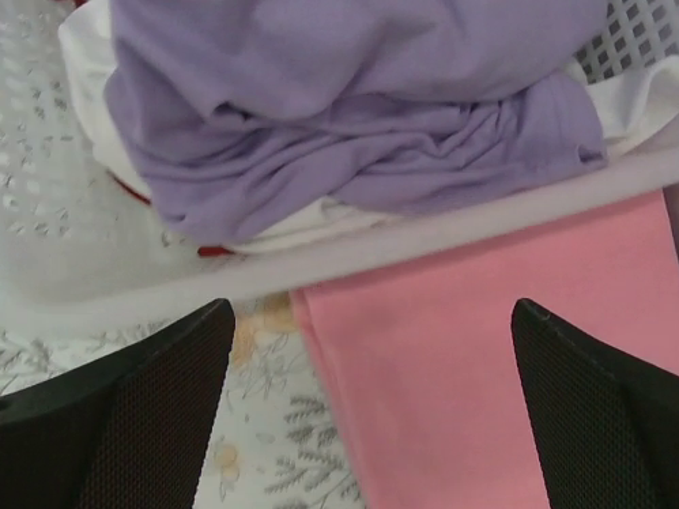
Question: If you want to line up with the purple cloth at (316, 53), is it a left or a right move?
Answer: left

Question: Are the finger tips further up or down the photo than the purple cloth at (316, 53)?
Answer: down

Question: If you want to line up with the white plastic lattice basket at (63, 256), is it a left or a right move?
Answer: left

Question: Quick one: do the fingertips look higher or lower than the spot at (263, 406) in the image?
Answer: higher

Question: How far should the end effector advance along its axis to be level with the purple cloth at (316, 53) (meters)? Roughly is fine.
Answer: approximately 0.10 meters

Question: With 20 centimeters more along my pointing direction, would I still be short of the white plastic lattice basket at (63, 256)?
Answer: nope

